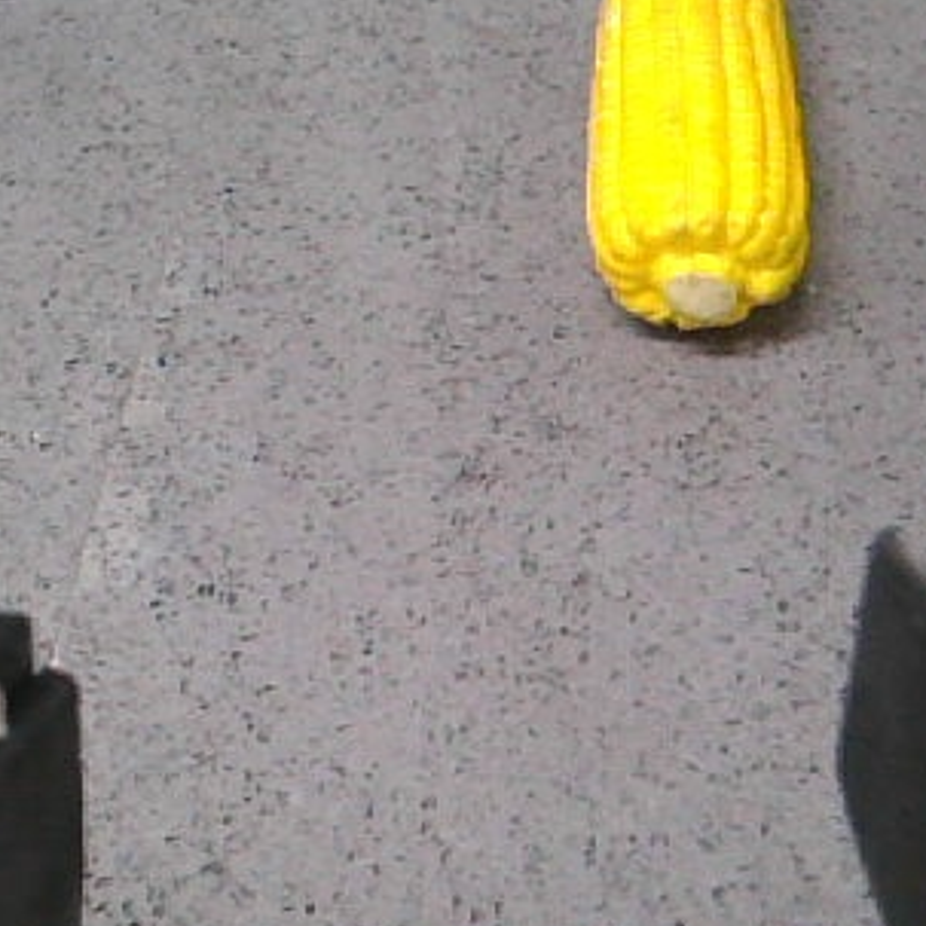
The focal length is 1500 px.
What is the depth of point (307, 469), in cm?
34.3
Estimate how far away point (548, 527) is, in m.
0.33
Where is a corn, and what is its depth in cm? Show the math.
Location: (698, 178)
Edges: (594, 87), (793, 87)
Size in the image = 793 - 594 = 199 px
Real size ~ 4.8 cm
Depth = focal length * real size / size in the image = 1500 * 4.8 / 199 = 36.2 cm
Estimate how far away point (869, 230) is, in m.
0.39
